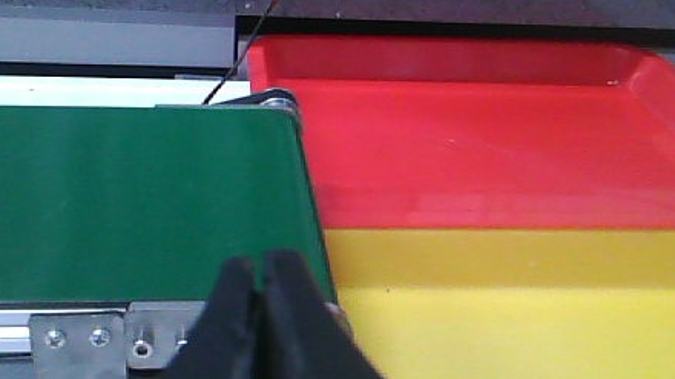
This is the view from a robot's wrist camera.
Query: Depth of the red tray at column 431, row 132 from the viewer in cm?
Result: 53.2 cm
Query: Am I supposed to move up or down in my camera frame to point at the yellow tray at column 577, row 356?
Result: down
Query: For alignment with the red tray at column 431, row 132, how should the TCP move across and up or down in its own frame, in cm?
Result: right 12.4 cm, down 13.1 cm
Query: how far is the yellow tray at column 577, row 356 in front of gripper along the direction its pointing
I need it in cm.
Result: 18.3 cm
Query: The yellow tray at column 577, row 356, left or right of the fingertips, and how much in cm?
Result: right 14.5 cm
